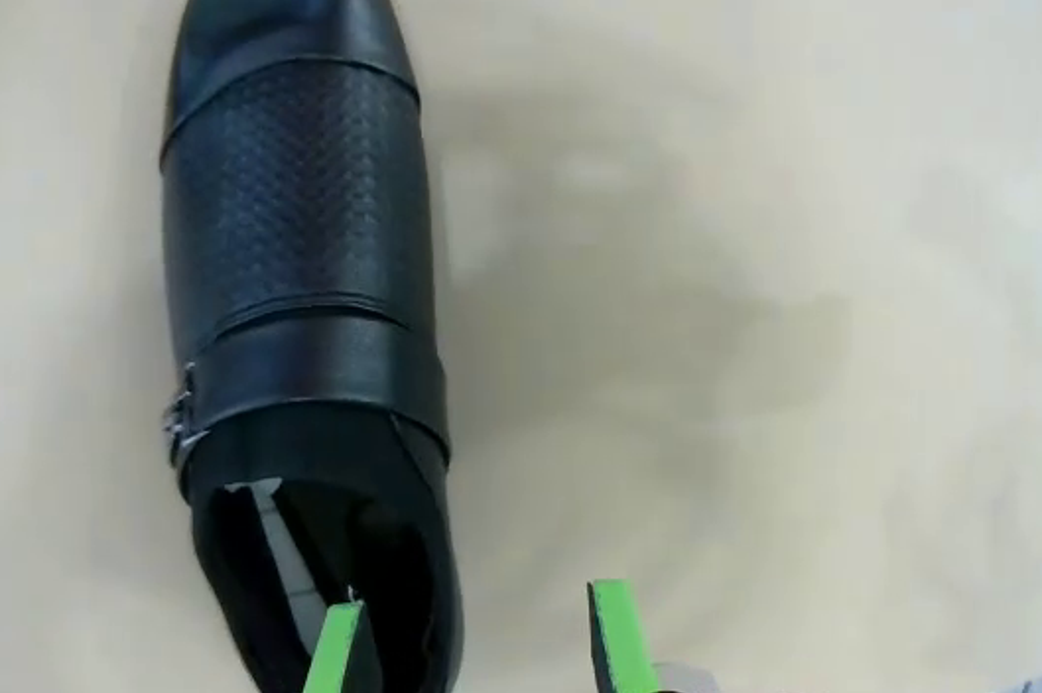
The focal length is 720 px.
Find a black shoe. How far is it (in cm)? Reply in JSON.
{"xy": [308, 412], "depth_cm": 15.8}
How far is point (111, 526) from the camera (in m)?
0.266
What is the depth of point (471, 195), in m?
0.234
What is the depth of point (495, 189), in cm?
23.4
